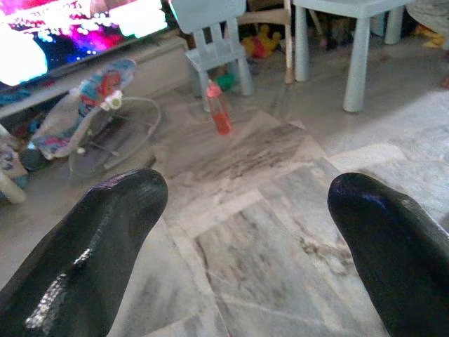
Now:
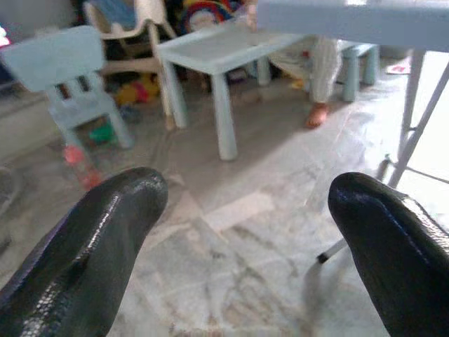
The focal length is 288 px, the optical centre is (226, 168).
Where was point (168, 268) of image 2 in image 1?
[294, 195]
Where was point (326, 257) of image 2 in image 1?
out of view
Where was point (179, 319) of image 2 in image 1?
[308, 235]
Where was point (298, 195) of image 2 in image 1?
[433, 149]
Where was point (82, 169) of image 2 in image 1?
[218, 105]
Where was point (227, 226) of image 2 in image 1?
[353, 168]
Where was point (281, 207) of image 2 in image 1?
[413, 158]
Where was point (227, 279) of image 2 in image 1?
hidden
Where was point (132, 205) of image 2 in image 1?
on the gripper
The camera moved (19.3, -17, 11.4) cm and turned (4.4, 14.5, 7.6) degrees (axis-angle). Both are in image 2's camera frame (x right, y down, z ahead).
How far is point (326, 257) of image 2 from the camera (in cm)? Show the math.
In image 1: out of view, so can't triangulate
Estimated depth ≈ 88.3 cm
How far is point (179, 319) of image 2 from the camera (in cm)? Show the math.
In image 1: (308, 235)
Lens distortion: small
Without the rotation = (308, 235) rotated by (-4.4, -14.5, -7.6) degrees = (243, 249)
Shift in y = 249 − 319 = -70 px
Pixels from centre = 249 − 168 = 81 px
Depth = (focal length × move down − pixels from centre × move ahead) / shift = (288 × (-17) − 81 × 11.4) / (-70) = (-4896 − 923.4) / (-70) = -5819.4 / (-70) = 83.1 cm
